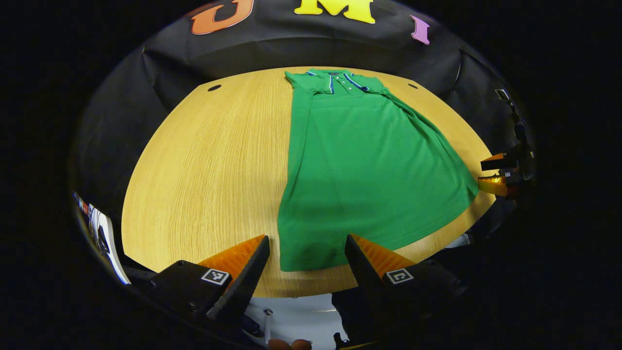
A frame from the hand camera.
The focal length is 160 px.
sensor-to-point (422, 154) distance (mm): 210
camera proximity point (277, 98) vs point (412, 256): point (412, 256)
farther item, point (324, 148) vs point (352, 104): point (352, 104)
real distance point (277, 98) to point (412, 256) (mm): 393
